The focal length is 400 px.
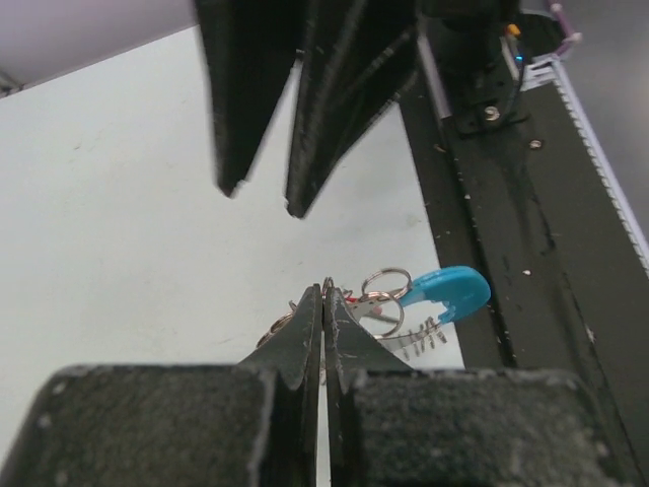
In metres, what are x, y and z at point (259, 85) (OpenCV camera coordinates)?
(-0.027, -0.063, 0.155)

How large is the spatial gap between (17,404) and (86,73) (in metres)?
0.51

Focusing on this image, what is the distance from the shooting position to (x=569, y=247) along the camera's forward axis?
34.3 cm

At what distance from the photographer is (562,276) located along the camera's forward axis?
336mm

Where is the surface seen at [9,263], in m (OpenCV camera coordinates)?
(-0.438, 0.023, 0.540)

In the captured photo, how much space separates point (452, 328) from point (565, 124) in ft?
0.76

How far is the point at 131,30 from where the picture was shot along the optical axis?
68.3 centimetres

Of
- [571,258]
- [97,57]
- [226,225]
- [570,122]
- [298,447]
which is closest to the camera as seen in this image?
[298,447]

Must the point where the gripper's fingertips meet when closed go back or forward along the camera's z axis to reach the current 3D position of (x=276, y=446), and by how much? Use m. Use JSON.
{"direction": "back", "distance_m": 0.106}

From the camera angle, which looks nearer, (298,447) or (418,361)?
(298,447)

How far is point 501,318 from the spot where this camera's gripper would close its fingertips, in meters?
0.25

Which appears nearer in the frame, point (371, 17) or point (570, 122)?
point (371, 17)

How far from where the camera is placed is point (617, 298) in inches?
12.54

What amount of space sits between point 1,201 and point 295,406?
2.423 feet

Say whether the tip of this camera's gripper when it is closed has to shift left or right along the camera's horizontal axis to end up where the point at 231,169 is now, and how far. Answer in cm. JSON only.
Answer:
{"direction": "left", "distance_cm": 3.5}

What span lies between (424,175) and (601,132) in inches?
6.62

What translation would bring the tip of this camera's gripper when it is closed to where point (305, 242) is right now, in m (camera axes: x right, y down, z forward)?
(-0.022, -0.021, 0.274)

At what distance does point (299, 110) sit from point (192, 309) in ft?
1.15

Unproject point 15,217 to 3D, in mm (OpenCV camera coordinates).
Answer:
(-455, -42, 571)

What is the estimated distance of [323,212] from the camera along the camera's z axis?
43.1cm

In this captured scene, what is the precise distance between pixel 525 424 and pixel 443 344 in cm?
33.5

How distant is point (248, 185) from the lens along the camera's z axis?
47.3cm

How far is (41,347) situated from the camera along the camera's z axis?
471 mm

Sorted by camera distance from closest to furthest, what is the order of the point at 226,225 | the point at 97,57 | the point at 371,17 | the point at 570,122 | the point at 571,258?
1. the point at 371,17
2. the point at 571,258
3. the point at 570,122
4. the point at 226,225
5. the point at 97,57

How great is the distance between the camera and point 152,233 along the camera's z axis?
19.18 inches

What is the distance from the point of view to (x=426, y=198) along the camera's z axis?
40.6 cm
